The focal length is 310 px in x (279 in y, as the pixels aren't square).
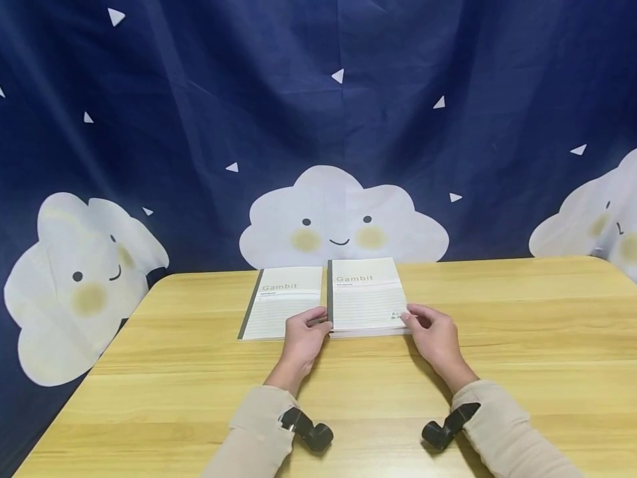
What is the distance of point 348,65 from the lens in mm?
481

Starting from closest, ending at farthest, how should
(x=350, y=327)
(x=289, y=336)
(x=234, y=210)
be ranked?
(x=289, y=336), (x=350, y=327), (x=234, y=210)

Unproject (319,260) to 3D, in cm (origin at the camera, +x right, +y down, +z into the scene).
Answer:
(0.4, 5.5, 70.6)

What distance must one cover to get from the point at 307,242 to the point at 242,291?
0.180 m

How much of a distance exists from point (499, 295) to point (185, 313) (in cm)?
60.7

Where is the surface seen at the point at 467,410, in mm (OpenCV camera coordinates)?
(180, 230, 367)

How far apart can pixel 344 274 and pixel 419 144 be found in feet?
1.039

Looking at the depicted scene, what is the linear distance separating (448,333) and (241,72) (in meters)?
0.550

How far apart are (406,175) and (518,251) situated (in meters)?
0.324

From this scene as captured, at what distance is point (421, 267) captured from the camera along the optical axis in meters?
0.662

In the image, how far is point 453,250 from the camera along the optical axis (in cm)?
67.4

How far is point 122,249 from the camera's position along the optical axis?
67.7 cm

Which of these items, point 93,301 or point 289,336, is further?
point 93,301

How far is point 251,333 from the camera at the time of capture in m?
0.569

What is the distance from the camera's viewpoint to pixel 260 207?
25.54 inches

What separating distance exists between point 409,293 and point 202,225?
45.9 cm

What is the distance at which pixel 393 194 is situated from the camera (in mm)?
614

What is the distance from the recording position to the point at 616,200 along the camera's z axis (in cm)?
59.8

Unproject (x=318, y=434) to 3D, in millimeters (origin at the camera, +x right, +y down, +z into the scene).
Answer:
(0, 269, 385)

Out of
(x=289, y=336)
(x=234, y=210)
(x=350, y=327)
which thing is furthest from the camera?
(x=234, y=210)

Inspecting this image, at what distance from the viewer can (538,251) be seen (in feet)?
2.161

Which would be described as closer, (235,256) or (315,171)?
(315,171)

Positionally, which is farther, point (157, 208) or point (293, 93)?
point (157, 208)
